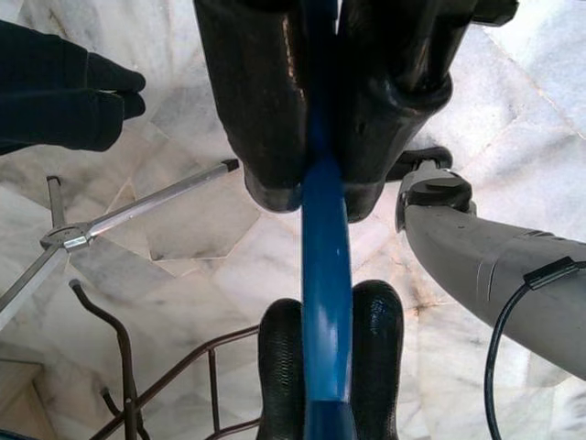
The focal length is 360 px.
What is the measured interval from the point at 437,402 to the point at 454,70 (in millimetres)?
978

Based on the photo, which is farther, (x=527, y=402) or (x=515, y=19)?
(x=527, y=402)

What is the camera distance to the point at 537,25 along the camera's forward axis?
65.3 centimetres

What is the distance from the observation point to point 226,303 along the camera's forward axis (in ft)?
3.30

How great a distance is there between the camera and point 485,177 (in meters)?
0.78

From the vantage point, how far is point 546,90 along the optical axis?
2.291 ft

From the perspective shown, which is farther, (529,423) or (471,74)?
(529,423)

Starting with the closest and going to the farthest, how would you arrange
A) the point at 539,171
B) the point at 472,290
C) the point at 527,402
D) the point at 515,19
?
the point at 472,290 < the point at 515,19 < the point at 539,171 < the point at 527,402

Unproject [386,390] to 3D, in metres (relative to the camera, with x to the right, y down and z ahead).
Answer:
(0.027, 0.047, 0.106)

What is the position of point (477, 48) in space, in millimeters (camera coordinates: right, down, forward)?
(342, -331, 674)

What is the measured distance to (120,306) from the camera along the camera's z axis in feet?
3.40

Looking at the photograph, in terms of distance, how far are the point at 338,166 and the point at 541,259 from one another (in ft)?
0.78

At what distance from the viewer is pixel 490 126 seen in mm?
733

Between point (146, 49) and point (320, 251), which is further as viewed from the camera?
point (146, 49)

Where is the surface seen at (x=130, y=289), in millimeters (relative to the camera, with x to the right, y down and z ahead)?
(-446, 171, 1006)

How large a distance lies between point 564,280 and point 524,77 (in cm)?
62.5

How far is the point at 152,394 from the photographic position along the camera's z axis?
78.7 cm

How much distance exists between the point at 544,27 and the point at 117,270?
3.564 feet

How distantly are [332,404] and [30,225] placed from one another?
110.9 centimetres

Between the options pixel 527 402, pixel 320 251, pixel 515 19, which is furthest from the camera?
pixel 527 402

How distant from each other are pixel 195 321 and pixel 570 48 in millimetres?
1054

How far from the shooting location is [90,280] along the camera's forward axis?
1.00m

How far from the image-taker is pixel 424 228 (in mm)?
382
